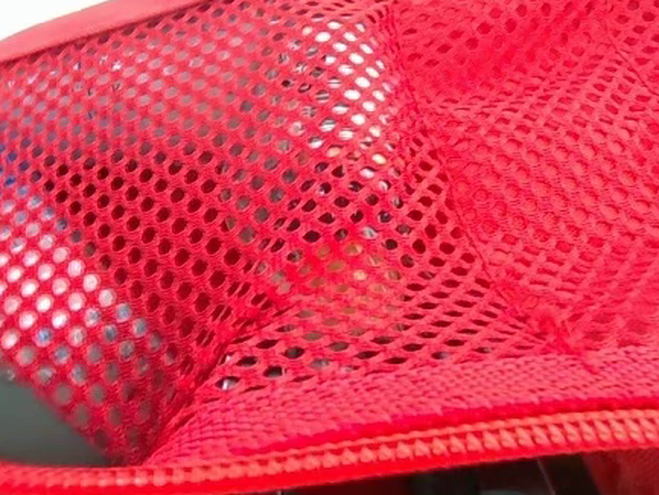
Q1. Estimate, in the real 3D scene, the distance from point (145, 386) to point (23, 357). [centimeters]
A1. 1.8 cm.

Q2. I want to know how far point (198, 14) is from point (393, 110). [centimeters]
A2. 4.3 cm.

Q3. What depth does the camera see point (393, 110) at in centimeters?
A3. 10.2 cm.

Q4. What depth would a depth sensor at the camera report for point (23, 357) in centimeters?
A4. 7.8 cm.

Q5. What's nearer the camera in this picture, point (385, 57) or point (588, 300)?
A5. Point (588, 300).

